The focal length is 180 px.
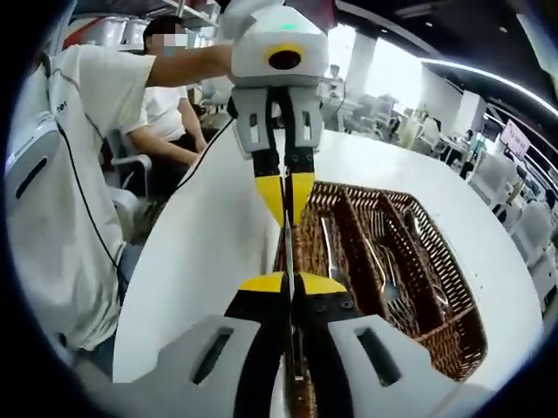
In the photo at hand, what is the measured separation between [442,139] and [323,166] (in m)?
3.128

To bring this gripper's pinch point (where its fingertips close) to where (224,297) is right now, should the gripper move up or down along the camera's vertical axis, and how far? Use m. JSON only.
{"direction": "down", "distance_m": 0.060}

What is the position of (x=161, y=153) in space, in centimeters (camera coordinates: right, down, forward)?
(-51.4, -16.3, 60.8)

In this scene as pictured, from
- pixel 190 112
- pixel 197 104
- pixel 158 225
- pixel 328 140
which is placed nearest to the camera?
pixel 158 225

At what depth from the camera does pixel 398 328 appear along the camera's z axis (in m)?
0.145

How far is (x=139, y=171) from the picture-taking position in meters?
0.584

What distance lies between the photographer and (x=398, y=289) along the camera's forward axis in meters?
0.192

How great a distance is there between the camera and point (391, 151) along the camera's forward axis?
2.236 feet

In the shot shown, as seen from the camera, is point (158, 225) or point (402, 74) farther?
point (402, 74)

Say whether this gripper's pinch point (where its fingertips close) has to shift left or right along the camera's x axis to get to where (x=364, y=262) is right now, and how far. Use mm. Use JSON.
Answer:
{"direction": "right", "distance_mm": 77}

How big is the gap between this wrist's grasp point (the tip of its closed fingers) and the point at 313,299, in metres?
0.053

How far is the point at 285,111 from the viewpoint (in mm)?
163

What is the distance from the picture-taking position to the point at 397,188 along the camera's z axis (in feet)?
1.403

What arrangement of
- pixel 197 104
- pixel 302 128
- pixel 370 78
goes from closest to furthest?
pixel 302 128
pixel 197 104
pixel 370 78

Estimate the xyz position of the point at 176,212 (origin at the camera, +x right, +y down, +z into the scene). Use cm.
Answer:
(-17.7, 3.0, 25.2)

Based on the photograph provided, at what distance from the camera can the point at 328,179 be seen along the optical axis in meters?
0.401

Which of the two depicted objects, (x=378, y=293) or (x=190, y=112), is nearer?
(x=378, y=293)

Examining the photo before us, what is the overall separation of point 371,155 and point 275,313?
0.619 m

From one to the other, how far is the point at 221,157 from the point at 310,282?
38.0cm

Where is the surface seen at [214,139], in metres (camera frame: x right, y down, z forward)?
(-0.207, -0.152, 0.475)

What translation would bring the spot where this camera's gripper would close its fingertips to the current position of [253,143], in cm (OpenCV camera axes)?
(-4.0, -9.6, 1.5)

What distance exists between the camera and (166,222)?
232mm

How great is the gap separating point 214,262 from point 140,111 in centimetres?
69.2

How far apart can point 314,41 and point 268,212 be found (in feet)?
0.802

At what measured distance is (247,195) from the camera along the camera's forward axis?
315mm

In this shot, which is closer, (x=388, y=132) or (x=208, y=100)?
(x=208, y=100)

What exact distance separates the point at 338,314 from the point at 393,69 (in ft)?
14.034
